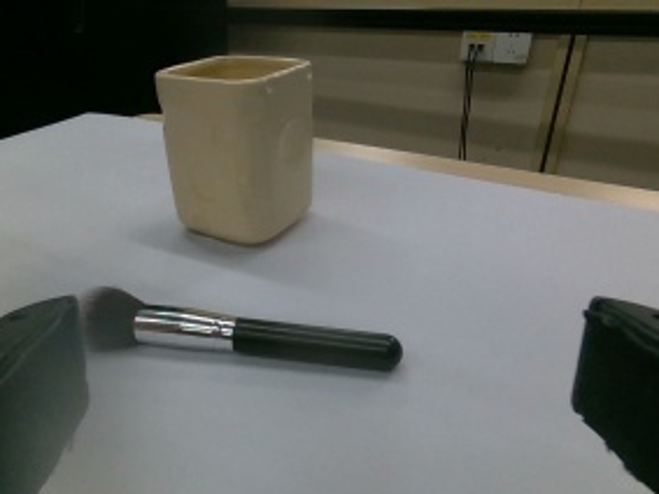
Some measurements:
**Question:** Which way should a wrist camera swing, right or left, to re-center its view from the cup at (234, 99) to the makeup brush at (129, 322)?
A: right
B: left
**Answer:** B

**Question:** To wedge a folded napkin into the gap between the makeup brush at (129, 322) and the cup at (234, 99), which side of the makeup brush at (129, 322) should it go against, from the camera's view: left or right?
A: left
B: right
**Answer:** B

